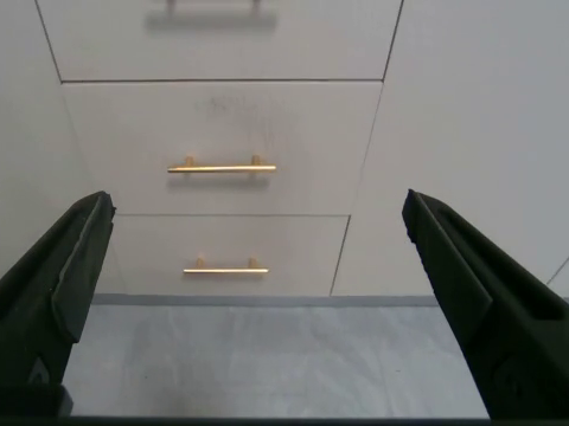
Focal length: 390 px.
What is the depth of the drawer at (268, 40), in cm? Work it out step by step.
Real size ≈ 37.5 cm
Endpoints: (50, 40), (390, 40)
Size in pixels = 390 − 50 = 340 px
Distance from the camera = focal length × real size / size in pixels = 390 × 37.5 / 340 = 43.0 cm
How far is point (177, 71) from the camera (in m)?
0.448
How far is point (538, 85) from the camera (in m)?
0.441
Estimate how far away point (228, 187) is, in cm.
55.9
